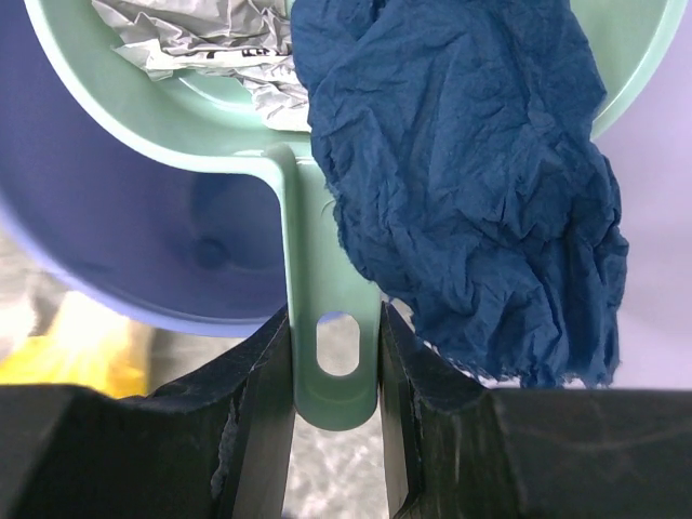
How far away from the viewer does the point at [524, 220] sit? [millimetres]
About 97 mm.
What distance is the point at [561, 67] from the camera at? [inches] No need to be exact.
About 4 in.
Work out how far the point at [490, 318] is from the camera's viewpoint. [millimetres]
About 95 mm.
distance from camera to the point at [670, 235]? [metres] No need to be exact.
About 0.26 m.
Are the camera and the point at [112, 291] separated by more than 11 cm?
Yes.
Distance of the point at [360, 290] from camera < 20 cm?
Yes.
